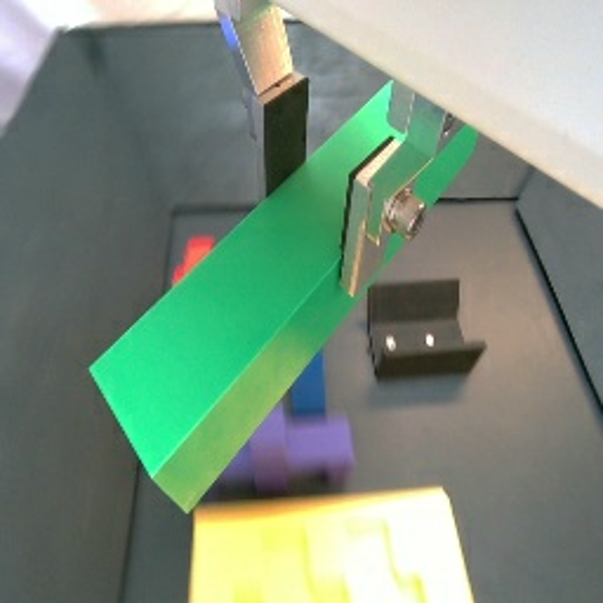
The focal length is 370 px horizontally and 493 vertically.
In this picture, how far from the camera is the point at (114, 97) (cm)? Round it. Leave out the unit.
54
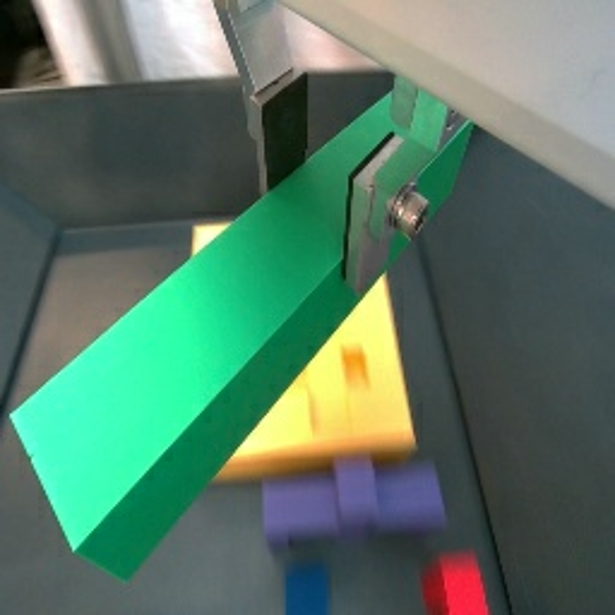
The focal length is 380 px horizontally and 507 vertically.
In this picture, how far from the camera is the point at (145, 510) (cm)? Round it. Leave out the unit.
11
